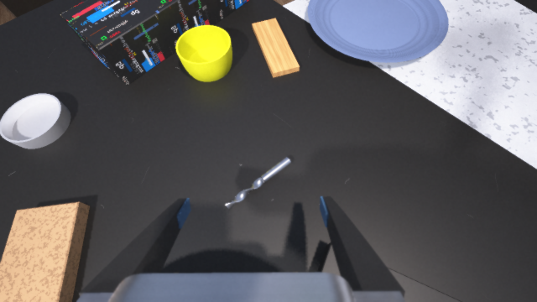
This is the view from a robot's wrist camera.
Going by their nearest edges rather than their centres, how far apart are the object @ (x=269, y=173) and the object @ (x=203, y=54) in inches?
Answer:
4.2
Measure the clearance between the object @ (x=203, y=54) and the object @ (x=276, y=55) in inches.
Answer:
1.3
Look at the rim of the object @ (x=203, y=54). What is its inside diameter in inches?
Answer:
1.9
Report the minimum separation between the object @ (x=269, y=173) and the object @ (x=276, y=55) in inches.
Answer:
3.5
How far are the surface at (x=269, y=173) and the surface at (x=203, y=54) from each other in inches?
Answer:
5.9
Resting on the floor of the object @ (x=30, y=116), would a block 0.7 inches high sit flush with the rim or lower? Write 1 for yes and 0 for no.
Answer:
0
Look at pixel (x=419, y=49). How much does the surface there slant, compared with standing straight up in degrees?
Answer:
69
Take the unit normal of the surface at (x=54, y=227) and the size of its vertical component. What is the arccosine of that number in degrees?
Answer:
0
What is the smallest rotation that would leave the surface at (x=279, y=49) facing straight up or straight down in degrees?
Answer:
0
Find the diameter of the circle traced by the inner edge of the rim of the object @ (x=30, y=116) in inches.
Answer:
1.9
